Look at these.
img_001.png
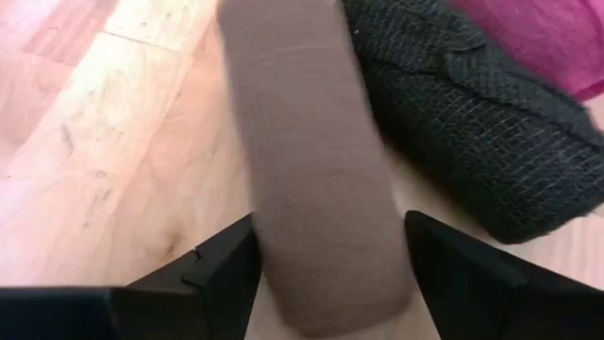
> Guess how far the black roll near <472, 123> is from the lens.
91 millimeters from the camera.
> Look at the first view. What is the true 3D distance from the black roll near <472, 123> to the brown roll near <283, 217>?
~63 millimeters
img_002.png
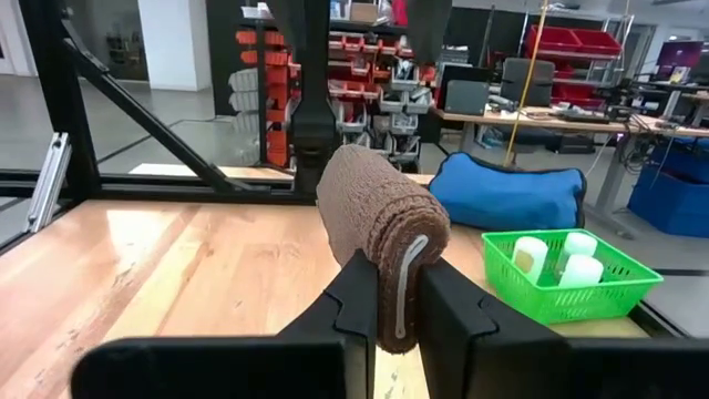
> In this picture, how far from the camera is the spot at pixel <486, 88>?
Roughly 2019 millimeters from the viewpoint.
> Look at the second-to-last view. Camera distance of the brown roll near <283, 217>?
Approximately 89 millimeters.
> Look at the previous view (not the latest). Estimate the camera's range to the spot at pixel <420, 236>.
It's 91 millimeters away.
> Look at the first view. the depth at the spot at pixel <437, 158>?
Estimated at 100 millimeters.
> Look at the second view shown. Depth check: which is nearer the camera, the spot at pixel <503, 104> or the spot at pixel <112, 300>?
the spot at pixel <112, 300>
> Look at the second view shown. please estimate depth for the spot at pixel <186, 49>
Roughly 4285 millimeters.
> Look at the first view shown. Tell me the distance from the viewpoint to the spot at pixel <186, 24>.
I'd say 135 millimeters.
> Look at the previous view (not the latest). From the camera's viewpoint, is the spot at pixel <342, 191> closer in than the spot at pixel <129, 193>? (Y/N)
Y
